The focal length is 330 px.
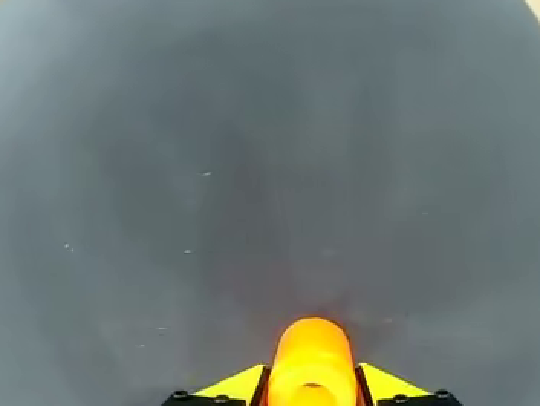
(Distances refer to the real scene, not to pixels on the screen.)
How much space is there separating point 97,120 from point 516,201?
0.242 m

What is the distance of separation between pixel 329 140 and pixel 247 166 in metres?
0.041

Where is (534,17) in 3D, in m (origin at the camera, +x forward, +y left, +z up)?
(0.171, -0.208, 0.173)

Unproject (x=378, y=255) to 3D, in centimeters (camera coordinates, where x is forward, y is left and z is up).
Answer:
(14.2, -5.0, -2.4)

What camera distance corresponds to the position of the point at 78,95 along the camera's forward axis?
0.170m

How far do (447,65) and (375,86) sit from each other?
53 millimetres

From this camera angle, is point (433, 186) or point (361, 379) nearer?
point (361, 379)

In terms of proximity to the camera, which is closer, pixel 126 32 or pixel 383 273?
pixel 383 273

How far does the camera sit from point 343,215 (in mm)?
146

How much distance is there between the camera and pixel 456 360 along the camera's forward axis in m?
0.129

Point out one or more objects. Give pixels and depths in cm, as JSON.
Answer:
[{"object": "orange cylinder", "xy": [311, 354], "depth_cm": 9.7}]

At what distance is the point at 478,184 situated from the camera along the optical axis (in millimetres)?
146

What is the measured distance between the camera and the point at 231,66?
0.543ft

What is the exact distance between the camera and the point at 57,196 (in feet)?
0.519

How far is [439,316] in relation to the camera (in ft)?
0.440

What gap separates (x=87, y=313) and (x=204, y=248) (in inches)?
2.95

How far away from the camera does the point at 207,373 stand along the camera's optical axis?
0.444 feet
